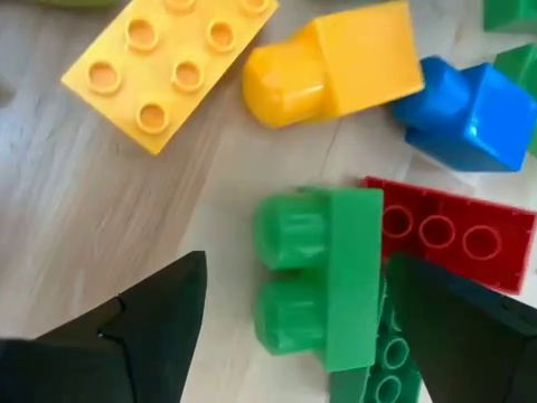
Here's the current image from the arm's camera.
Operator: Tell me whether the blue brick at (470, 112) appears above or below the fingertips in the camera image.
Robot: above
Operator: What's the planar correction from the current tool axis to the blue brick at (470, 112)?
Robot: right by 6.7 centimeters; up by 4.2 centimeters
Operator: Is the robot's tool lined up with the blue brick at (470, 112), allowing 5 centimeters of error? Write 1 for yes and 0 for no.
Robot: 0
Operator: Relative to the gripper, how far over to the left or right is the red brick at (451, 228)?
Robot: right by 6.1 centimeters
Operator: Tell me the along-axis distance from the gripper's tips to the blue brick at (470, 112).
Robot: 4.6 centimeters
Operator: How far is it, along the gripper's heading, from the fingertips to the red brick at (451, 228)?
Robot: 3.3 centimeters
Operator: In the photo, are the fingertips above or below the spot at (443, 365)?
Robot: above
